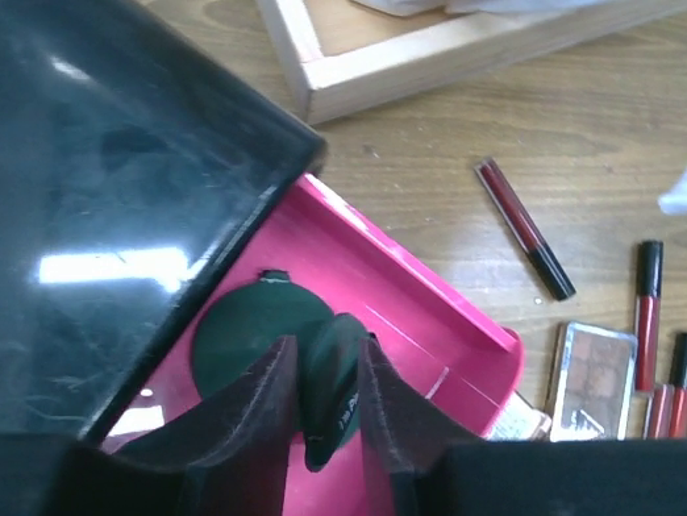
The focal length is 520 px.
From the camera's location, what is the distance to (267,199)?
133mm

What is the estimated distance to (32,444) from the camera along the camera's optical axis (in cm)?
3.4

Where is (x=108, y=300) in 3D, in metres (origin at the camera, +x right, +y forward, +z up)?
(-0.056, 0.123, -0.010)

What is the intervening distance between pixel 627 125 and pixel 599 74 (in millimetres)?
41

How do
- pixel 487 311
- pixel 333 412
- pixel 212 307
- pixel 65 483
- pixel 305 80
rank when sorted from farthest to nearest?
1. pixel 487 311
2. pixel 305 80
3. pixel 212 307
4. pixel 333 412
5. pixel 65 483

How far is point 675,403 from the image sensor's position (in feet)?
1.075

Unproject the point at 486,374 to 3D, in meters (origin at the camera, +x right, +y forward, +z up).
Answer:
(0.051, 0.180, -0.041)

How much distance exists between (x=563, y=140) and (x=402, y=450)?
0.334 metres

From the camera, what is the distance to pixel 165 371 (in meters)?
0.170

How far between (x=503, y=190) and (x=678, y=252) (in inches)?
5.43

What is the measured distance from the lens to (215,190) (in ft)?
0.427

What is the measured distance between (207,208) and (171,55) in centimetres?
4.5

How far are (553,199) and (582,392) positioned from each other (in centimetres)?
12.8

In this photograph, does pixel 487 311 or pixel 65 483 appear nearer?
pixel 65 483

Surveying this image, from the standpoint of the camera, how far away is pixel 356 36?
33.7 cm

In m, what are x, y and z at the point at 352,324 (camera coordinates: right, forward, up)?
(0.003, 0.174, -0.023)

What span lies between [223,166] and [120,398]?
6.2cm

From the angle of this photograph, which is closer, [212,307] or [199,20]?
[212,307]

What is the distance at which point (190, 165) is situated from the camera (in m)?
0.130

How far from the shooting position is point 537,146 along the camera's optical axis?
1.146ft

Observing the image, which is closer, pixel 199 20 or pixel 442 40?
pixel 442 40

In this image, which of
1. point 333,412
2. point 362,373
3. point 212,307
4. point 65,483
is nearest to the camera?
point 65,483

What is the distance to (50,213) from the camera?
0.124m
